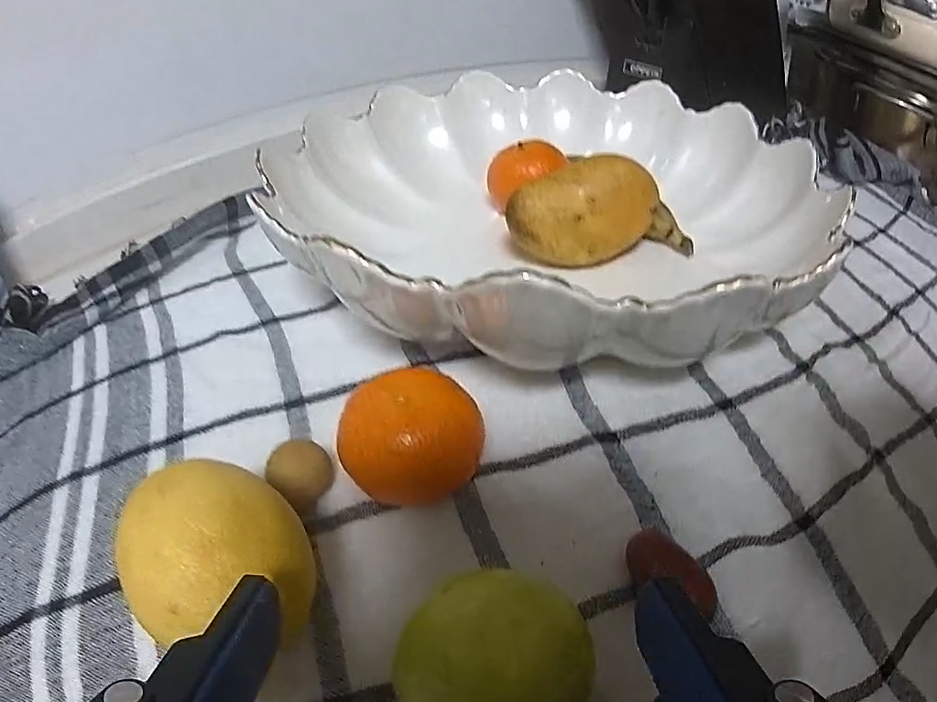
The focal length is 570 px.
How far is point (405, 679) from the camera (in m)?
0.115
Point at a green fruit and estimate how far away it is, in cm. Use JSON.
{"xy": [494, 669], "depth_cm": 10.6}
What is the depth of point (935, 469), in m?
0.173
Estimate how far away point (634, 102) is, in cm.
31.4
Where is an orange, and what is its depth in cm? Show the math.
Position in the image: (411, 436)
Edges: (335, 437), (484, 437)
Apparent size = 484 - 335 = 149 px
Real size ≈ 4.6 cm
Depth = focal length · real size / apparent size = 570 · 4.6 / 149 = 17.6 cm
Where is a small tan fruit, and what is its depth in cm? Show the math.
Position in the image: (299, 468)
Edges: (276, 446), (324, 494)
Apparent size = √((324 - 276)² + (494 - 446)²) = 68 px
Real size ≈ 2.2 cm
Depth = focal length · real size / apparent size = 570 · 2.2 / 68 = 18.4 cm
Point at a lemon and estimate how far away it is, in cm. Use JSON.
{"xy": [214, 550], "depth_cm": 12.1}
